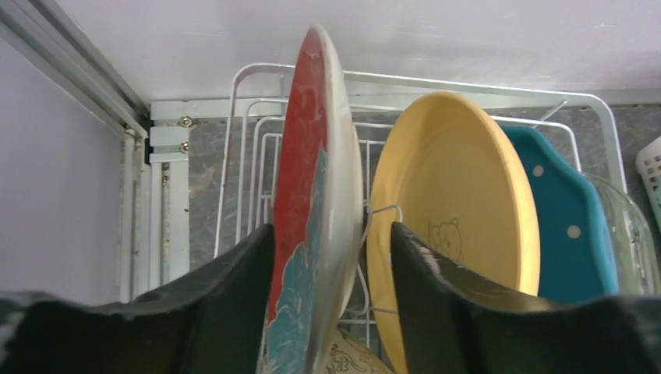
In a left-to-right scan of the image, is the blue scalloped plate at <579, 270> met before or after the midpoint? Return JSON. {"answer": "after"}
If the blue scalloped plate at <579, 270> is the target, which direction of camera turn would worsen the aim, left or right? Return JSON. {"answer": "left"}
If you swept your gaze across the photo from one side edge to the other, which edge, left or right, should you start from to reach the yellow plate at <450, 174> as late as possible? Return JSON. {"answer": "left"}
